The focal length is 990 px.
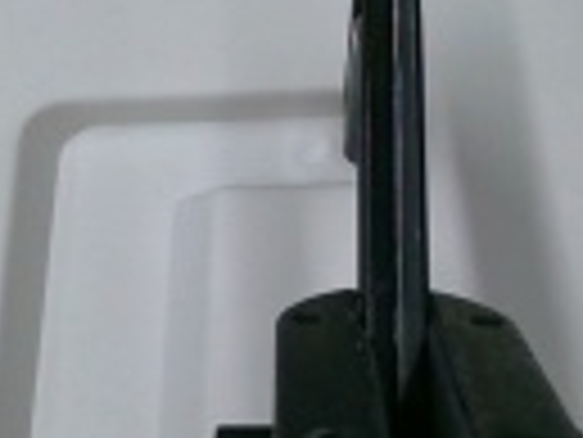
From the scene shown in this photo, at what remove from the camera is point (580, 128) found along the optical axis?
0.449ft

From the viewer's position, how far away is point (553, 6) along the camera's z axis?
14.9 cm

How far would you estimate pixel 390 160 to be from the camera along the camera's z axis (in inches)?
3.71

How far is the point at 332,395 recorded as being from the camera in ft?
0.266

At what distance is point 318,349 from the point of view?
0.293 ft

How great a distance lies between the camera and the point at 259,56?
0.551 feet

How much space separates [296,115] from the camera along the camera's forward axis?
0.540 ft

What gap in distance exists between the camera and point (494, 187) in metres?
0.136

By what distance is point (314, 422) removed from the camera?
77mm
